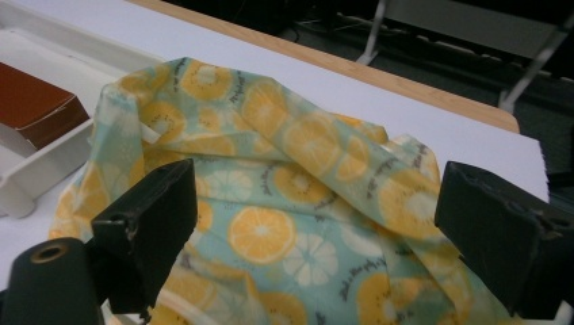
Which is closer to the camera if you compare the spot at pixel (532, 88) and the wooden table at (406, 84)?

the wooden table at (406, 84)

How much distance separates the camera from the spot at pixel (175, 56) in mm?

approx. 401 millimetres

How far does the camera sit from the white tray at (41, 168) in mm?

approx. 224 millimetres

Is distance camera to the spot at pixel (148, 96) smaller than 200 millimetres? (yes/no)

no

